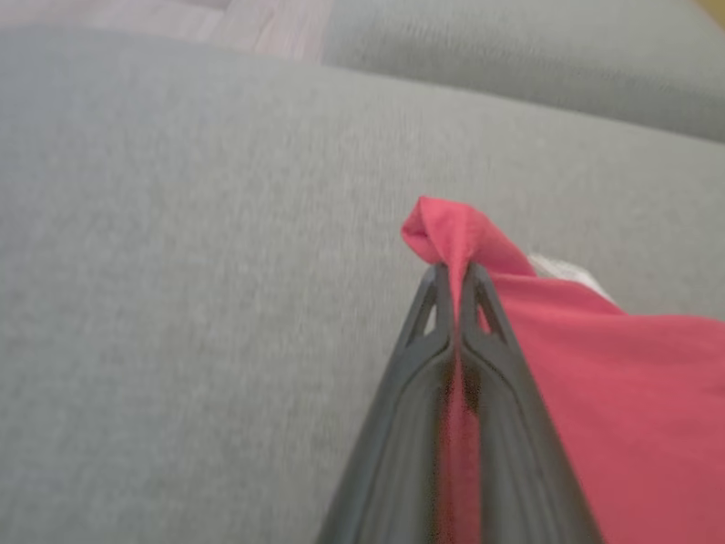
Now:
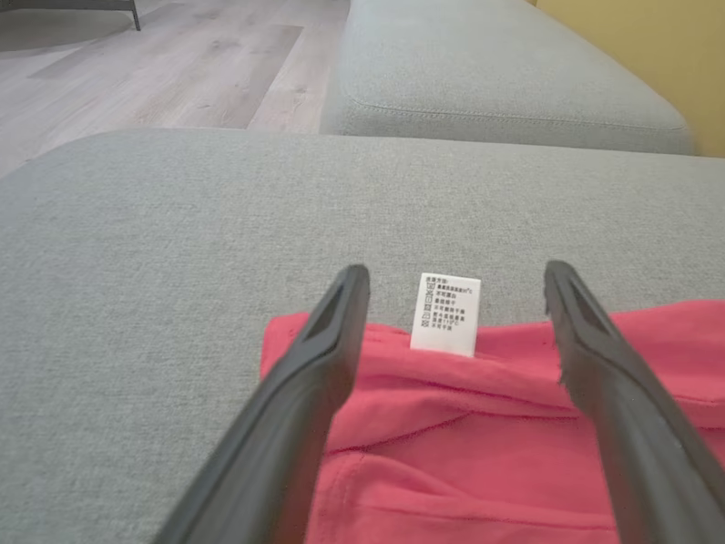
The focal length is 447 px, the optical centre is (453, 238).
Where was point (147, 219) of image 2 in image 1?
[45, 252]
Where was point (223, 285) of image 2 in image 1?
[190, 456]
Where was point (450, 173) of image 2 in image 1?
[552, 184]
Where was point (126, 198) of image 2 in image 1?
[12, 193]
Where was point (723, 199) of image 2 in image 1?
out of view
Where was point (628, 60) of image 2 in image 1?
[706, 3]
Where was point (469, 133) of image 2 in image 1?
[528, 81]
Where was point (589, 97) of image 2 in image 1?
[679, 52]
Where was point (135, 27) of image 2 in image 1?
out of view
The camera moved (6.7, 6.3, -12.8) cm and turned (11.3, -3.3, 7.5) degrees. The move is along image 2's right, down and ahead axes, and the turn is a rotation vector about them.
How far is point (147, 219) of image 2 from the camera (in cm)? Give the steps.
In image 1: (45, 252)
Lens distortion: too large to triangulate
Depth by eye ≈ 27.4 cm
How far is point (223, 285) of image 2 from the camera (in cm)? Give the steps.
In image 1: (190, 456)
Lens distortion: small
Corrected for the turn = (190, 456) rotated by (-11.3, 3.3, -7.5) degrees = (230, 605)
Shift in y = 605 − 285 = 320 px
Pixels from centre = 605 − 238 = 367 px
Depth = (focal length × move down − pixels from centre × move ahead) ÷ shift = (447 × 6.3 − 367 × (-12.8)) ÷ 320 = (2816.1 − (-4697.6)) ÷ 320 = 7513.7 ÷ 320 = 23.5 cm
